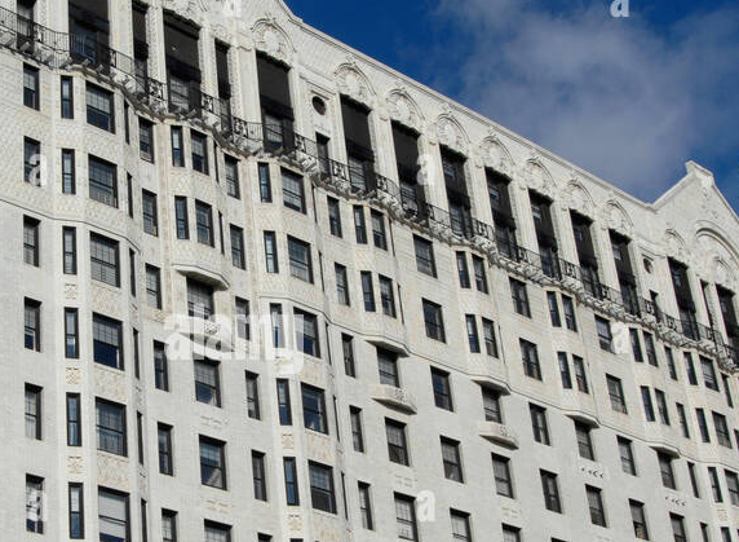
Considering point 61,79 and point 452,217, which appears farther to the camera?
point 452,217

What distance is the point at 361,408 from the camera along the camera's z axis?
65.5 metres

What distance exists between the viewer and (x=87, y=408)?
5316 cm

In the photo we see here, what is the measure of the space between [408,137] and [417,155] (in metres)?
1.16

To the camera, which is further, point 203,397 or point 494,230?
point 494,230

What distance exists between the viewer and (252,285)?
6443cm

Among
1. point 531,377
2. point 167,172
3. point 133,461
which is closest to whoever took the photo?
point 133,461

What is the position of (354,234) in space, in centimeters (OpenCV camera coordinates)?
(-73, -171, 7159)

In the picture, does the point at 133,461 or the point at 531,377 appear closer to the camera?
the point at 133,461

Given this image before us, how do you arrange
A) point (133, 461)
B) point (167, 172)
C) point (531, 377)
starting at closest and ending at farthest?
point (133, 461), point (167, 172), point (531, 377)

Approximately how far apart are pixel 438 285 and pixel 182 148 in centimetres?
1636

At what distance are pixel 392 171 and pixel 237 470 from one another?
23.4 meters

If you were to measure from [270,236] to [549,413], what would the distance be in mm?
18595

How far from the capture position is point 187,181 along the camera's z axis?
210ft

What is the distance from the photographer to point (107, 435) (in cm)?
5363

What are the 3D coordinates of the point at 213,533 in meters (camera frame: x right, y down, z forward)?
(-5.91, 10.00, 55.88)

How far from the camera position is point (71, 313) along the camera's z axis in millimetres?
55284

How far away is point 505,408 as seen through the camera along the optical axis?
7367 cm

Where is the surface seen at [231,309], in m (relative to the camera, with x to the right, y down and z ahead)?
(-5.75, 1.61, 62.02)

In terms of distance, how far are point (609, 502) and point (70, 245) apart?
32.8 metres

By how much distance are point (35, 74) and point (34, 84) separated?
499 mm

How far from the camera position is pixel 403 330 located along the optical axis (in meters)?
70.8

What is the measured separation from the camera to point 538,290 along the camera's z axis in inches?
3176
